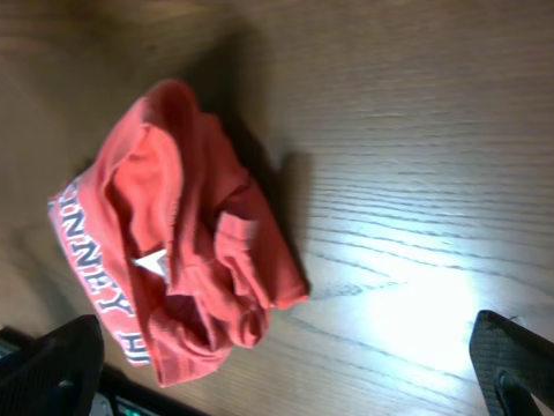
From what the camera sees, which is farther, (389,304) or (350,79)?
(389,304)

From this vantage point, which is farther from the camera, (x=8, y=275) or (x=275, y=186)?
(x=8, y=275)

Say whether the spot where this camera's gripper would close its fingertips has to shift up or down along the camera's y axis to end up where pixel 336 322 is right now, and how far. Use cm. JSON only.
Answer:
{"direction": "down", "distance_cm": 5.1}

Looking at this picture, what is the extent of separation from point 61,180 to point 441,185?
14.58 inches

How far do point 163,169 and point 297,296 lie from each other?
0.130m

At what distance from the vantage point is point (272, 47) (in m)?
0.233

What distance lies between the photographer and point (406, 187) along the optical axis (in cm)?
21.9

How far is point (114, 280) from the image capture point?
29.2 cm

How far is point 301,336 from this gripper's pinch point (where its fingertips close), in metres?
0.215

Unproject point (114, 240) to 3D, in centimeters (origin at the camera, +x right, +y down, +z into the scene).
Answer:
(-11.5, 2.3, 26.9)

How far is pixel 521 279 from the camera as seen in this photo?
8.00 inches

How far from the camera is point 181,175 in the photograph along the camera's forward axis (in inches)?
8.32

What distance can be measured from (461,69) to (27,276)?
0.569 metres

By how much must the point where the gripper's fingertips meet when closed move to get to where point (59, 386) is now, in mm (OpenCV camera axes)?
(-48, 4, -15)

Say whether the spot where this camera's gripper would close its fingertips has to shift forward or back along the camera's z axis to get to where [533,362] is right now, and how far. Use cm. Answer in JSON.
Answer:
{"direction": "back", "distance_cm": 2.3}

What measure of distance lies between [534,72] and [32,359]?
0.216 meters

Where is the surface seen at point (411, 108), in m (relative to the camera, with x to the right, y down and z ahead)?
(0.074, -0.055, 0.204)

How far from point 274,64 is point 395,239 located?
0.440 feet

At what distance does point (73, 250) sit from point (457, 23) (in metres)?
0.316

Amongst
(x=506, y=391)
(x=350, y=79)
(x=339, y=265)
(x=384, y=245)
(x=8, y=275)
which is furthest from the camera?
(x=8, y=275)

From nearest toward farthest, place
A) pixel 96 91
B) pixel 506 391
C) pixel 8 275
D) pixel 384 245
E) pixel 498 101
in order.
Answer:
1. pixel 506 391
2. pixel 498 101
3. pixel 384 245
4. pixel 96 91
5. pixel 8 275

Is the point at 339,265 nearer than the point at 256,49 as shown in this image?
No

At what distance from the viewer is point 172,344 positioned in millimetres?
260

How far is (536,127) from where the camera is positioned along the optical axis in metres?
0.178

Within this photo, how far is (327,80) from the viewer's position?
0.730 feet

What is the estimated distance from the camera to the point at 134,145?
0.714 ft

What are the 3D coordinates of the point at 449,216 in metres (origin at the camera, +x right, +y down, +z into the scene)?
(0.099, 0.005, 0.212)
